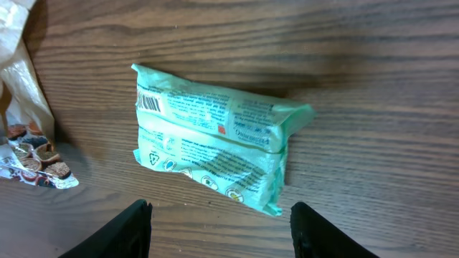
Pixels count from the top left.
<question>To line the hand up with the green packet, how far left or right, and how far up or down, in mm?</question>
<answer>Left: 7 mm, up: 11 mm</answer>
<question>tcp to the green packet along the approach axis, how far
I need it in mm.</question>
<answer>57 mm</answer>
